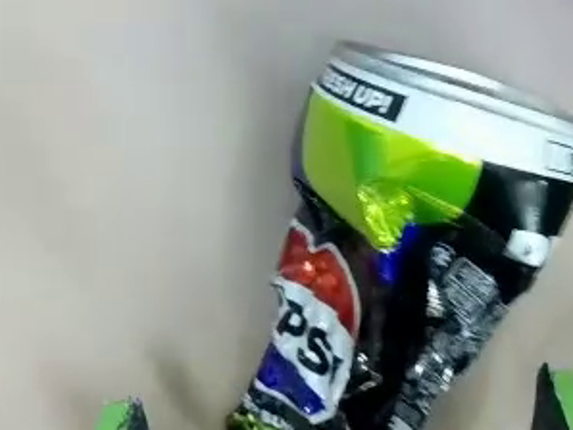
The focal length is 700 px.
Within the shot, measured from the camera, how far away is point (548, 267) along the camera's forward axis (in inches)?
6.79

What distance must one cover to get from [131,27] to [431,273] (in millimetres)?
94

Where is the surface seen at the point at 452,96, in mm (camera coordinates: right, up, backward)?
(27, 19, -110)

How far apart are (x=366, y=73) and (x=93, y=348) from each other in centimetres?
11.6

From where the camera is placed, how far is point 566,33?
15.6cm

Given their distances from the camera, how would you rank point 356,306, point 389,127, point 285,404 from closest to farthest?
point 389,127 < point 356,306 < point 285,404

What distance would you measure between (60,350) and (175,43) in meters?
0.093

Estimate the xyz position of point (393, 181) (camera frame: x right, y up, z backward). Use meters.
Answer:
(0.018, 0.006, -0.116)

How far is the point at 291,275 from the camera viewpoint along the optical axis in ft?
0.498

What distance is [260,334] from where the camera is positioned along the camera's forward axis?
18.3 centimetres

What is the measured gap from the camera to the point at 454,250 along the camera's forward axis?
11.9 centimetres

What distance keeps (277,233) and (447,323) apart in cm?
6.1

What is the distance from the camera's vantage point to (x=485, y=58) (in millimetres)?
160

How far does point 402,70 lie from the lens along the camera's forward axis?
0.377 ft

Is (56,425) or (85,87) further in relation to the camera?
(56,425)

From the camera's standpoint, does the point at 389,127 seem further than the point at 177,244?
No

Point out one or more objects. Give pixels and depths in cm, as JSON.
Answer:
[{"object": "dark can", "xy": [408, 323], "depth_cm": 12.9}]

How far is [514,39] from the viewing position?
158 millimetres
